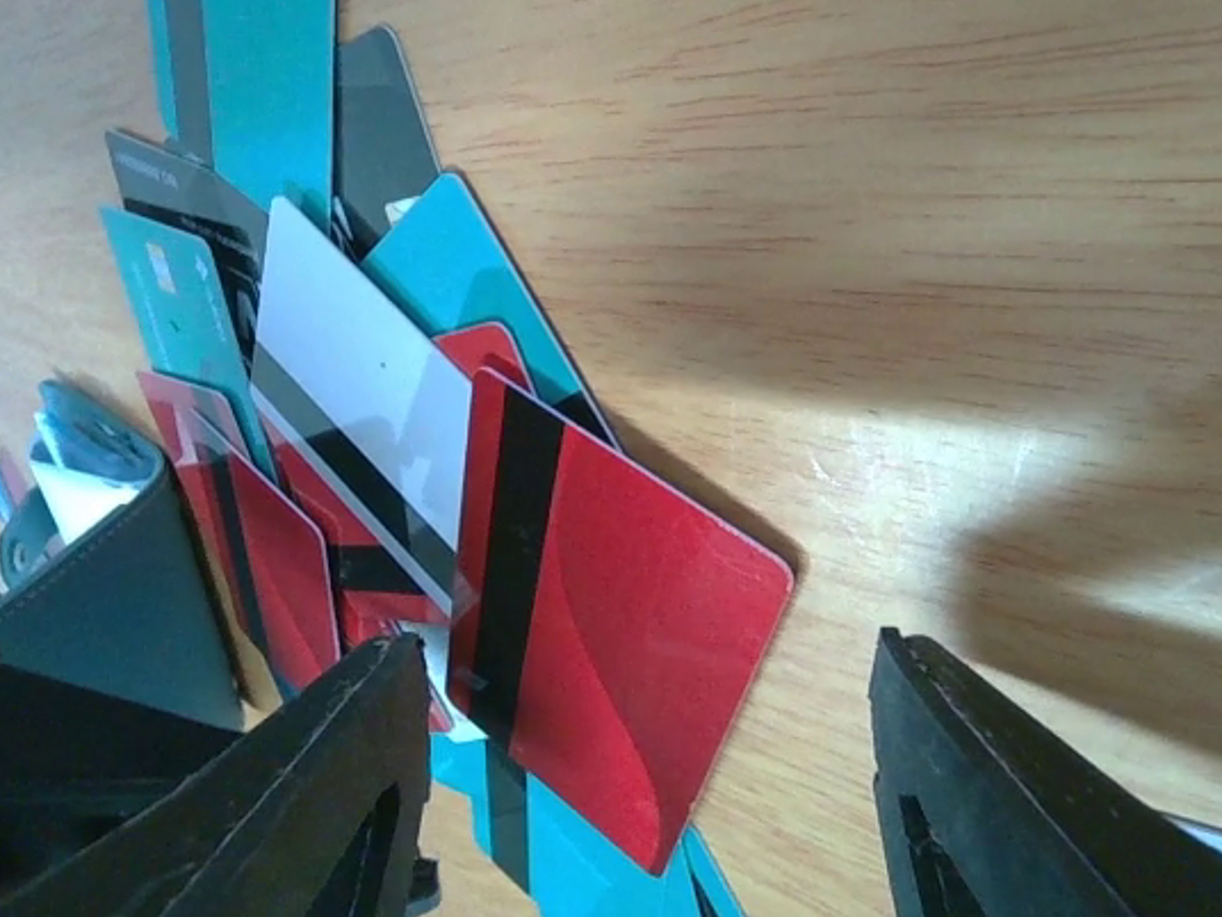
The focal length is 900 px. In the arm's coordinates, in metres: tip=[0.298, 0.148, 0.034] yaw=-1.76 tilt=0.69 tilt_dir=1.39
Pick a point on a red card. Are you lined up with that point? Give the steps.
Red card: at (616, 612)
Spot straight below the gripper: (771, 572)
Offset right in the picture ≈ -0.026 m
Offset up in the picture ≈ -0.019 m
Picture right, in the arm's axes = (cos(yaw), sin(yaw)) = (cos(-1.76), sin(-1.76)) = (-0.188, -0.982)
Picture up, in the arm's axes = (-sin(yaw), cos(yaw)) = (0.982, -0.188)
Move = offset right × picture right + offset up × picture up = -0.026 × (-0.188, -0.982) + (-0.019) × (0.982, -0.188) = (-0.014, 0.029) m
Goal = tip + move = (0.298, 0.148) + (-0.014, 0.029) = (0.284, 0.177) m
Distance to move = √((-0.014)² + 0.029²) = 0.032 m
Lined up (within 0.02 m)? 0.032 ≥ 0.02, so no
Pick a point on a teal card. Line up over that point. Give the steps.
Teal card: at (165, 263)
Spot straight below the gripper: (771, 572)
Offset right in the picture ≈ -0.147 m
Offset up in the picture ≈ 0.009 m
Picture right, in the arm's axes = (cos(yaw), sin(yaw)) = (cos(-1.76), sin(-1.76)) = (-0.188, -0.982)
Picture up, in the arm's axes = (-sin(yaw), cos(yaw)) = (0.982, -0.188)
Move = offset right × picture right + offset up × picture up = -0.147 × (-0.188, -0.982) + 0.009 × (0.982, -0.188) = (0.036, 0.143) m
Goal = tip + move = (0.298, 0.148) + (0.036, 0.143) = (0.334, 0.291) m
Distance to move = √(0.036² + 0.143²) = 0.147 m
Lined up already (within 0.02 m)? 0.147 ≥ 0.02, so no
